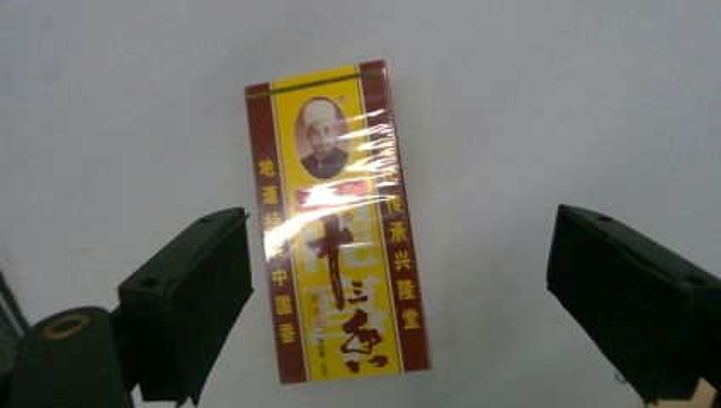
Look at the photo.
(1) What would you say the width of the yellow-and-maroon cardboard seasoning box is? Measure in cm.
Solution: 5.5 centimeters
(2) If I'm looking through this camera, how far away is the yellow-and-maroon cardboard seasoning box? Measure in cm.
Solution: 13.8 centimeters
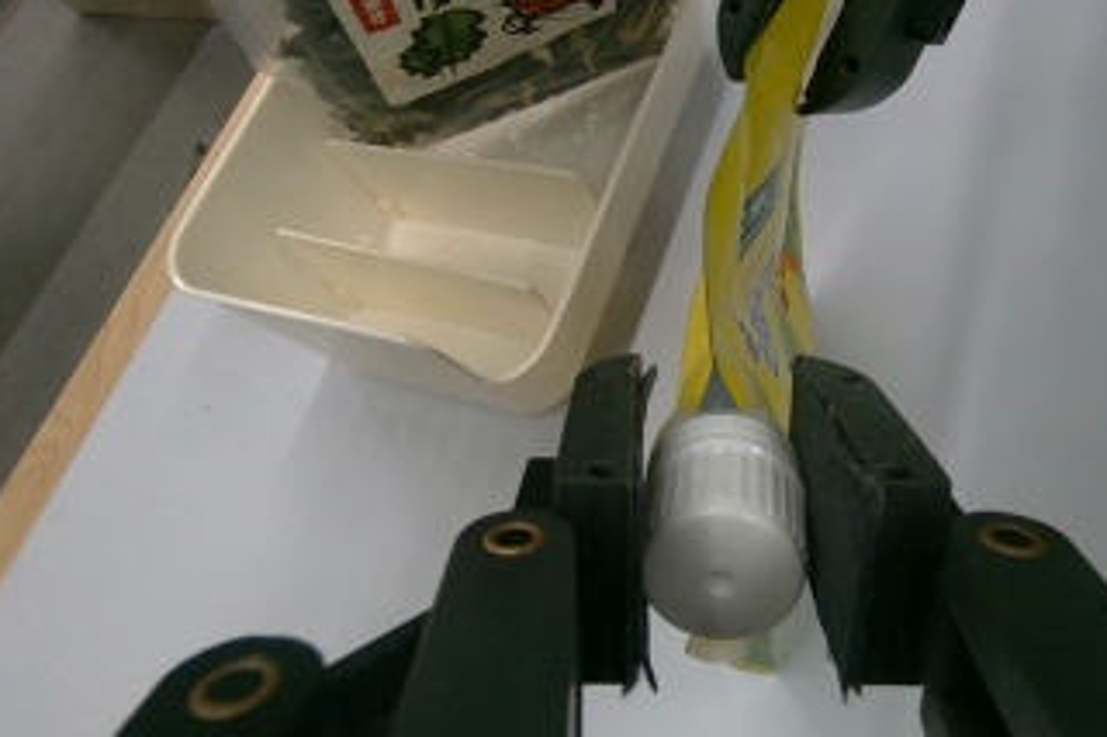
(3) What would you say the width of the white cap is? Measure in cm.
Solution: 1.7 centimeters
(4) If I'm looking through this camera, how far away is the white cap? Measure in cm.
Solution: 8.5 centimeters
